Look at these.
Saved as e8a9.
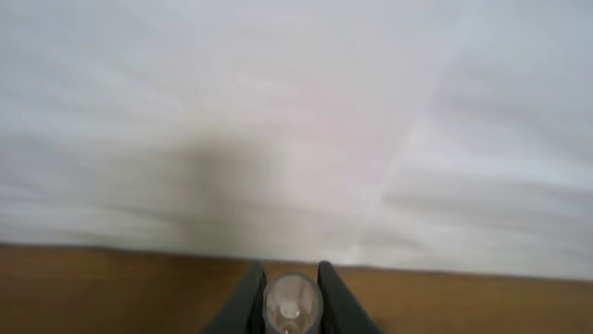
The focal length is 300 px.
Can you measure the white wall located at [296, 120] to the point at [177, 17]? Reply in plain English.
Around 135 millimetres.
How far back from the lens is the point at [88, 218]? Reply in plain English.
Approximately 402 millimetres.
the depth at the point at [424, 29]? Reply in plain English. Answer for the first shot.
It's 238 millimetres away.
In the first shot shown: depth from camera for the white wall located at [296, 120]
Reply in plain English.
About 297 millimetres from the camera.
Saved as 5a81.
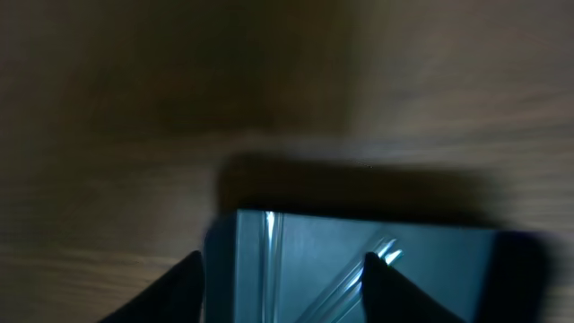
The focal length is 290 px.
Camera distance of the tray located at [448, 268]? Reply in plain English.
It's roughly 206 millimetres from the lens.
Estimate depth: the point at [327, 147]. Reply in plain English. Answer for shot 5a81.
Looks like 193 millimetres.
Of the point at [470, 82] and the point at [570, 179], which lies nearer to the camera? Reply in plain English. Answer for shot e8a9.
Closer: the point at [470, 82]
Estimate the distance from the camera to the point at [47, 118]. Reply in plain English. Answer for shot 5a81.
197 millimetres.
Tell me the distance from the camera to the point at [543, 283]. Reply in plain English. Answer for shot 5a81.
About 207 millimetres.
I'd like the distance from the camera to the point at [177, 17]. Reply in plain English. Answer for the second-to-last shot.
Approximately 229 millimetres.
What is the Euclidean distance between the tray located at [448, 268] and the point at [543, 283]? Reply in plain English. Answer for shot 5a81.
~69 millimetres
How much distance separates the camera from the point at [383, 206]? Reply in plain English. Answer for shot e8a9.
About 394 millimetres.
